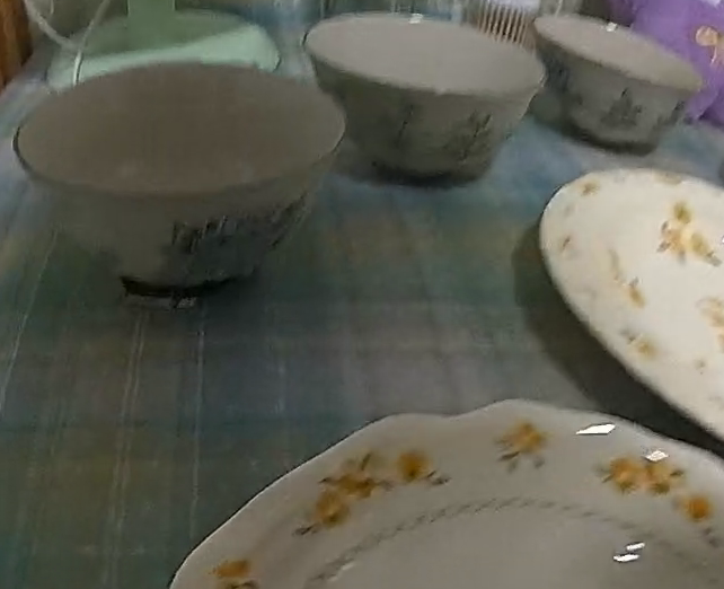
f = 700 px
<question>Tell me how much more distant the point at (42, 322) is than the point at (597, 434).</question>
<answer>Roughly 2.3 inches.</answer>
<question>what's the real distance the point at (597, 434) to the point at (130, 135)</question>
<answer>Roughly 8.6 inches.</answer>
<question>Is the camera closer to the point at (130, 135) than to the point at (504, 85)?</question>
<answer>Yes.</answer>
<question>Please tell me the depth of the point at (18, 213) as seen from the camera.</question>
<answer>Roughly 12.8 inches.</answer>
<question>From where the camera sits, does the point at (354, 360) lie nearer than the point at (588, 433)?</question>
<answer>No.</answer>
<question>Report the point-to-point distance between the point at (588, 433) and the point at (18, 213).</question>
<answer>Roughly 11.2 inches.</answer>
